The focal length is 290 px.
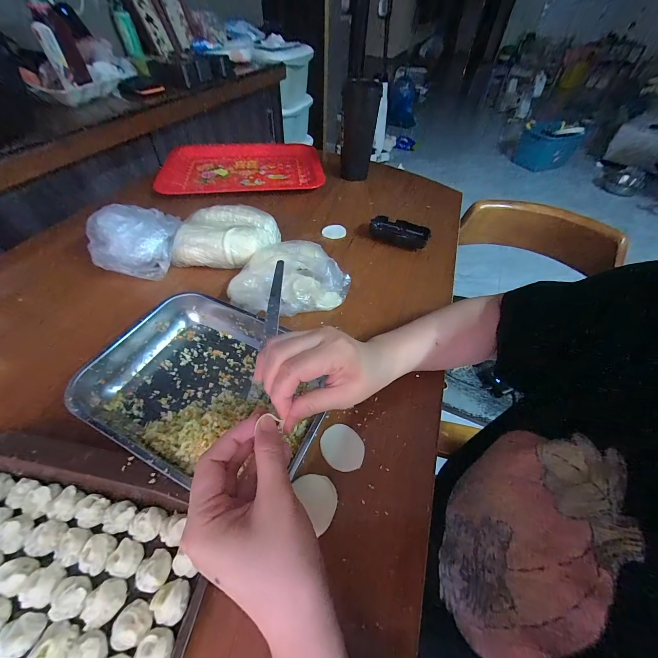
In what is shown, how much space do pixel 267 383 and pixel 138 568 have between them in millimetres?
181

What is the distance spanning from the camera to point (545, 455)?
237 mm

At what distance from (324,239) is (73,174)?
1.905 feet

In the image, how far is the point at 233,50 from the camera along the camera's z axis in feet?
3.659

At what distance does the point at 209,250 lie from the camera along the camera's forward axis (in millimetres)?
451

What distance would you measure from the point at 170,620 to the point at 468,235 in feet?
3.239

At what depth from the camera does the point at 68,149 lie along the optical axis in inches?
24.05

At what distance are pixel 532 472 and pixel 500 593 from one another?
0.299 feet

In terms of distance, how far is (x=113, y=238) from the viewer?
430 millimetres

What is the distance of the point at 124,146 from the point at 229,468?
862mm

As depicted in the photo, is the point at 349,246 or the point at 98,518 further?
the point at 349,246

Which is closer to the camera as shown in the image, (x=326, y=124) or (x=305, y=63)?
(x=305, y=63)

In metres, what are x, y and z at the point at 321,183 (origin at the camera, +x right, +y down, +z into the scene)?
(-0.016, -0.335, 0.666)

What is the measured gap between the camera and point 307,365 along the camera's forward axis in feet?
0.726

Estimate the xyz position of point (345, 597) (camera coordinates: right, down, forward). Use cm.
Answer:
(1.3, 21.5, 23.1)

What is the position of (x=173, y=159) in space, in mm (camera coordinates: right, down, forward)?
(-390, -427, 727)

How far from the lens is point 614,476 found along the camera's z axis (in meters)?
0.193

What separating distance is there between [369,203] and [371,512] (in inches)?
23.50

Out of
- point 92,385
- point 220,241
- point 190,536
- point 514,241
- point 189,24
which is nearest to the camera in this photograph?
point 190,536

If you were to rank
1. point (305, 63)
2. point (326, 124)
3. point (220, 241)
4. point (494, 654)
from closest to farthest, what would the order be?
point (494, 654), point (220, 241), point (305, 63), point (326, 124)

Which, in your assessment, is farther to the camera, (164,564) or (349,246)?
(349,246)

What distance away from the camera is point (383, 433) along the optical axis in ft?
1.056

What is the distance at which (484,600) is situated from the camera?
0.724 feet
